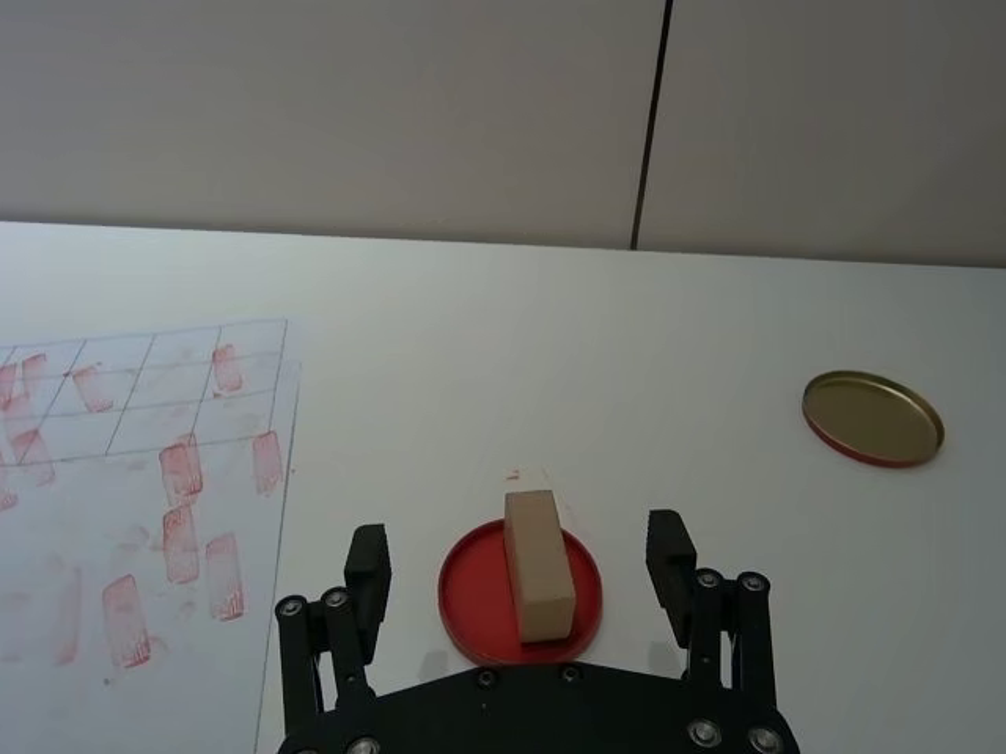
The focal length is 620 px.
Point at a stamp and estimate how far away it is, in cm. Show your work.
Location: (539, 567)
Endpoints: (528, 491), (551, 641)
Size in pixels = sqrt((551 - 528)^2 + (641 - 491)^2) = 152 px
True size ≈ 5.4 cm
Depth = focal length * true size / size in pixels = 620 * 5.4 / 152 = 22.0 cm
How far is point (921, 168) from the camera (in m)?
0.377
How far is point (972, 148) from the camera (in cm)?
36.6
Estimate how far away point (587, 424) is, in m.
0.317
